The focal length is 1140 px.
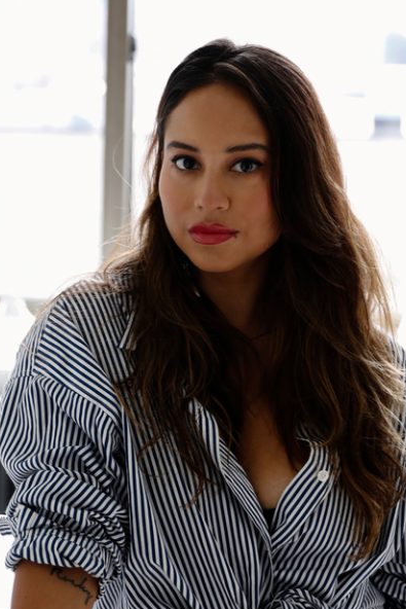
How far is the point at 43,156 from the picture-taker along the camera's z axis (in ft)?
10.7

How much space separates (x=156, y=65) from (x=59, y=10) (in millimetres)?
313

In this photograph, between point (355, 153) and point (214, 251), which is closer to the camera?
point (214, 251)

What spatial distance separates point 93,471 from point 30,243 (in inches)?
90.1

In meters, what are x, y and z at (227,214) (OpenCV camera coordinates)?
(0.02, -0.09, 1.15)

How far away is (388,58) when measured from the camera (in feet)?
10.1

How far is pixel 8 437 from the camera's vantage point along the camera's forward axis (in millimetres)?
1090

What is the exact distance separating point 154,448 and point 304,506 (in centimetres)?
17

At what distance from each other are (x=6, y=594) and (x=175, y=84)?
63 centimetres

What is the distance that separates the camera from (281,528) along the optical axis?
1132 millimetres

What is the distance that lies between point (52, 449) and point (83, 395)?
0.19 feet

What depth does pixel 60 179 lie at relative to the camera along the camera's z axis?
3.25m

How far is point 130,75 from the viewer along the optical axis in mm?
3123

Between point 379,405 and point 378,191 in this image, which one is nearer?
point 379,405

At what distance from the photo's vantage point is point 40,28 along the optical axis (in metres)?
3.20

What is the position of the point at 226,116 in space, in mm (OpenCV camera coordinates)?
(23, -188, 1152)

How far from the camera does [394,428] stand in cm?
122

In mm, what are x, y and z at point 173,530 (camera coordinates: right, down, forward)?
(-29, 218, 1097)

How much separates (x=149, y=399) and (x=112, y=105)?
211 centimetres

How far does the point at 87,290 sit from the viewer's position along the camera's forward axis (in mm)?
1181

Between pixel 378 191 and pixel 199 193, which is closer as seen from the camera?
pixel 199 193
